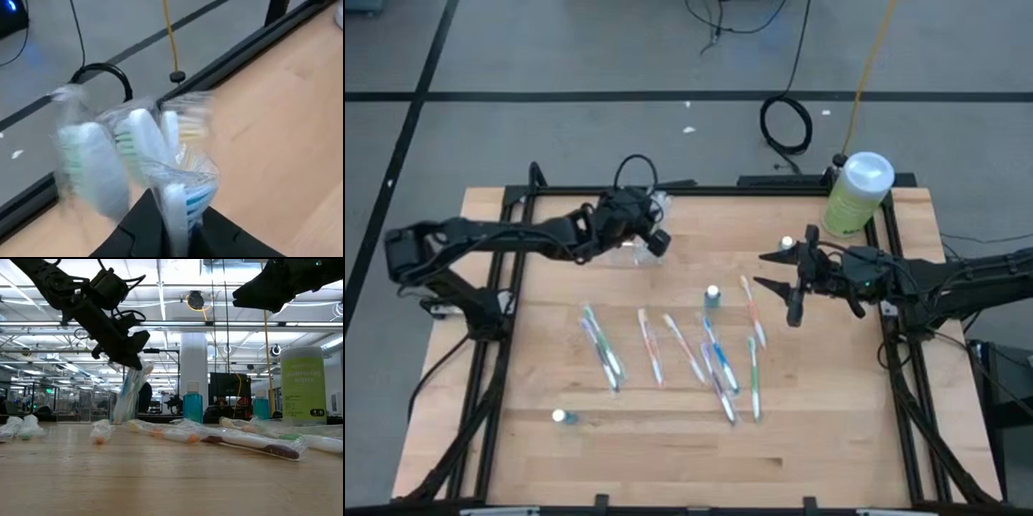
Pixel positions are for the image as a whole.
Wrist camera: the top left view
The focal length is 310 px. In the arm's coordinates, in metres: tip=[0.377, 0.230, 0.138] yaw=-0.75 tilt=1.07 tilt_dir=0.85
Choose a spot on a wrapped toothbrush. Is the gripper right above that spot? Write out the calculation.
Wrapped toothbrush: pixel (173, 210)
Where the gripper would land: (169, 201)
Gap right in the picture ≈ 0.000 m
Gap up in the picture ≈ -0.019 m
Picture right, in the arm's axes = (cos(yaw), sin(yaw)) = (cos(-0.75), sin(-0.75)) = (0.732, -0.682)
Picture up, in the arm's axes = (-sin(yaw), cos(yaw)) = (0.682, 0.732)
Move = gap right × picture right + gap up × picture up = 0.000 × (0.732, -0.682) + (-0.019) × (0.682, 0.732) = (-0.013, -0.014) m
New position = tip + move = (0.377, 0.230) + (-0.013, -0.014) = (0.364, 0.216) m
Length of the move = √((-0.013)² + (-0.014)²) = 0.019 m
Lined up (within 0.02 m)? 0.019 < 0.02, so yes
